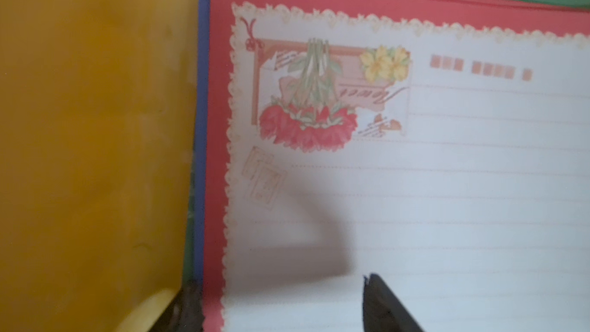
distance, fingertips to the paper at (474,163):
7.7 cm
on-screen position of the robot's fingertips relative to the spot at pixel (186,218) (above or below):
below
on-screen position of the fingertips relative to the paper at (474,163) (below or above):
below
